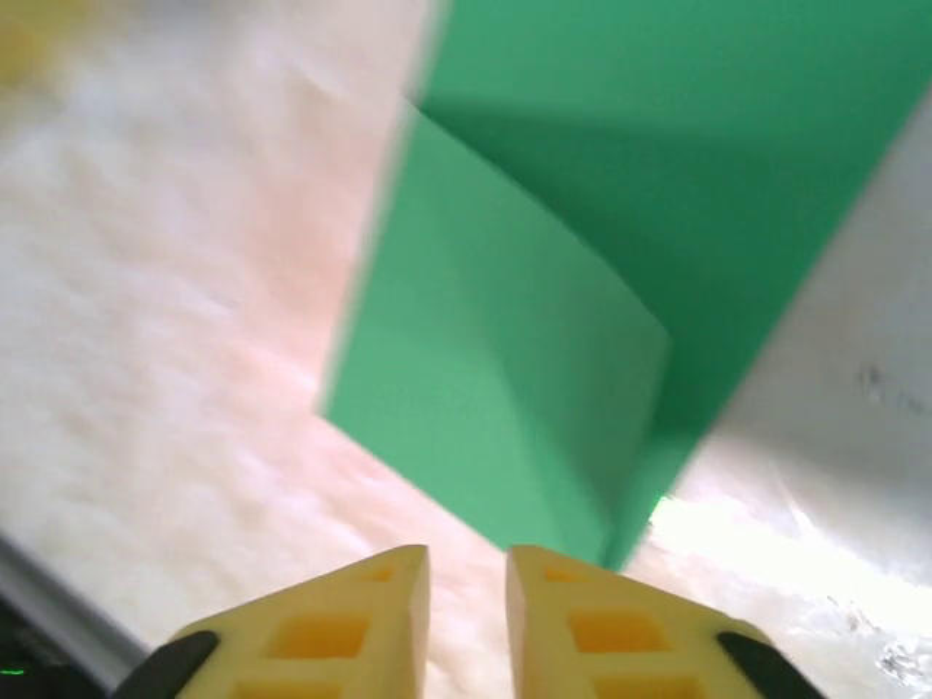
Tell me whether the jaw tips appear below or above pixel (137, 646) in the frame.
Above.
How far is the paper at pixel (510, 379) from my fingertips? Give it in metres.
0.055 m.
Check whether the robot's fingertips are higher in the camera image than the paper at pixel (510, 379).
No.
